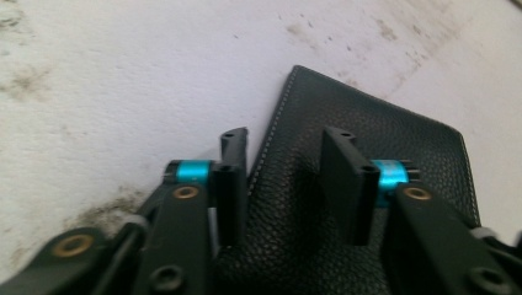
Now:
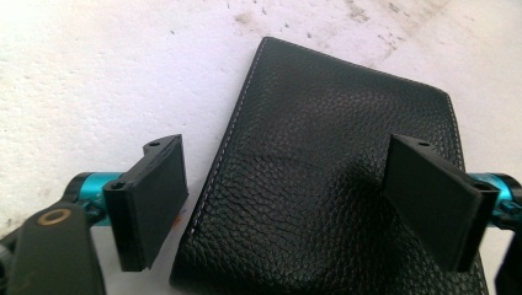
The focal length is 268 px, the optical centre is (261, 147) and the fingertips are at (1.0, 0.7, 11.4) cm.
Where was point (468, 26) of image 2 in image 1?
[478, 50]
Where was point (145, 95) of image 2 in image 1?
[219, 89]
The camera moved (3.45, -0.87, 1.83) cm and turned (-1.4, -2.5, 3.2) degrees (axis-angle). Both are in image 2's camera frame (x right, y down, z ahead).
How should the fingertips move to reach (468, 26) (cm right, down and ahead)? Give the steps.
Same point in image 1: (478, 50)
Lens distortion: small
Corrected for the turn = (478, 50) rotated by (1.4, 2.5, -3.2) degrees = (494, 26)
Shift in x = 494 − 468 = 26 px
Pixels from centre = 494 − 261 = 233 px
Depth = (focal length × move right − pixels from centre × move ahead) / shift = (268 × 3.45 − 233 × 1.83) / 26 = (924.6 − 426.39) / 26 = 498.21 / 26 = 19.2 cm
Right of the camera ≈ 15.0 cm
Down from the camera ≈ -8.8 cm
Offset = (right, down, depth) − fingertips = (15.0, -8.8, 19.2) − (1.0, 0.7, 11.4) = (14.0, -9.5, 7.8) cm
Between the fingers? no
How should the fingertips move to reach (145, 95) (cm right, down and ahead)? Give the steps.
Same point in image 1: (219, 89)
Lens distortion: small
Corrected for the turn = (219, 89) rotated by (1.4, 2.5, -3.2) degrees = (227, 85)
Shift in x = 227 − 145 = 82 px
Pixels from centre = 227 − 261 = -34 px
Depth = (focal length × move right − pixels from centre × move ahead) / shift = (268 × 3.45 − (-34) × 1.83) / 82 = (924.6 − (-62.22)) / 82 = 986.82 / 82 = 12.0 cm
Right of the camera = (x − centre x) × depth / focal length = (145 − 261) × 12.0 / 268 = -5.2 cm
Down from the camera = (y − centre y) × depth / focal length = (95 − 147) × 12.0 / 268 = -2.3 cm
Offset = (right, down, depth) − fingertips = (-5.2, -2.3, 12.0) − (1.0, 0.7, 11.4) = (-6.2, -3.0, 0.6) cm
Between the fingers? no
